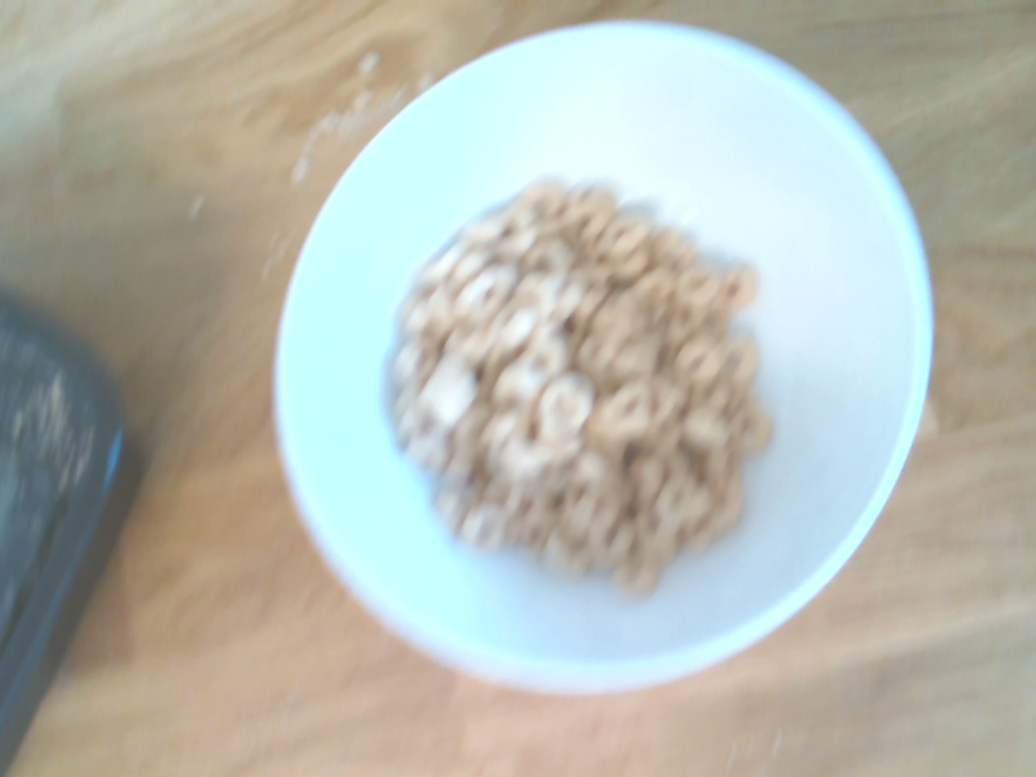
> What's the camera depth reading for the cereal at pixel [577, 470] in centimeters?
approx. 27.0cm
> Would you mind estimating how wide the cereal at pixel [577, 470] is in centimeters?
approx. 10.8cm
